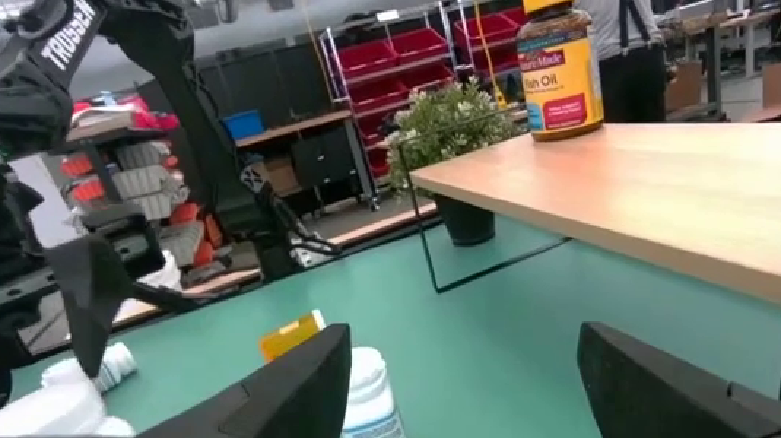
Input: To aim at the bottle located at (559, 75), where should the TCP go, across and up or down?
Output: Right 11.9 centimetres, up 6.1 centimetres.
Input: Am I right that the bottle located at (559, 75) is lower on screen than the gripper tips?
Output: No.
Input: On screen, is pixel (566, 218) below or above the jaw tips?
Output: Above.
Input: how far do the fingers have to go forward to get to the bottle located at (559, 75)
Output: 37.1 centimetres.
